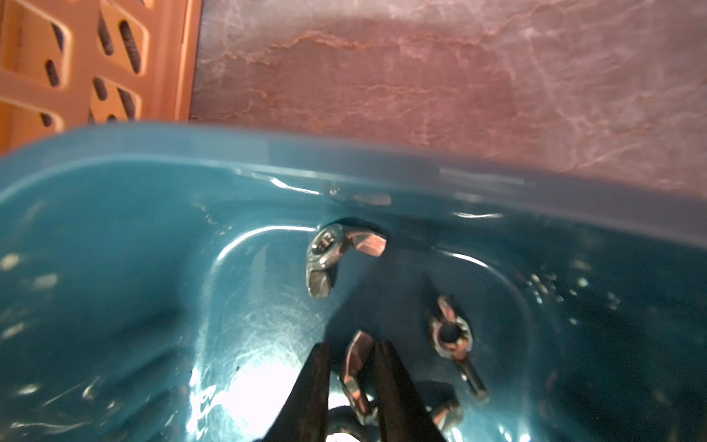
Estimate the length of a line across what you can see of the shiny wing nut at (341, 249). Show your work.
Actual size ≈ 2.9 cm
Edge pixels: (306, 277), (368, 229)
Apparent size = √((368 - 306)² + (277 - 229)²) = 78 px
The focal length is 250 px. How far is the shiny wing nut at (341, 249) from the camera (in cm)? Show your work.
Depth = focal length · actual size / apparent size = 250 · 2.9 / 78 = 9.3 cm
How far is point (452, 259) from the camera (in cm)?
9.1
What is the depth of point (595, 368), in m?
0.07
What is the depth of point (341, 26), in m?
0.10
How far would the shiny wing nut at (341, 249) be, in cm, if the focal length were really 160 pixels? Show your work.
Depth = focal length · actual size / apparent size = 160 · 2.9 / 78 = 5.9 cm
